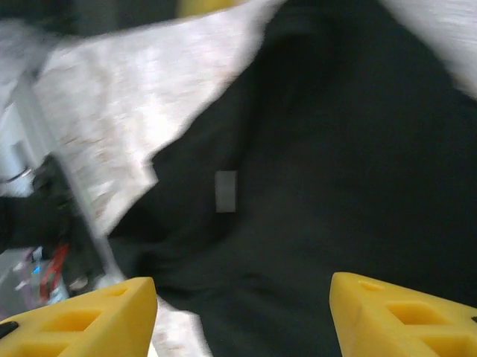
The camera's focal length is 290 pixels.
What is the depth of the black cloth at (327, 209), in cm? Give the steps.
True span ≈ 23.6 cm
Edges: (207, 340), (449, 78)
Span in the image = √((449 − 207)² + (340 − 78)²) = 357 px
Distance = focal length × true span ÷ span in the image = 290 × 23.6 ÷ 357 = 19.2 cm
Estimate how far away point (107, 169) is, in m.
0.330
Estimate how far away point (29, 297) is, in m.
0.386
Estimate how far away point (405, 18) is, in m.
0.181
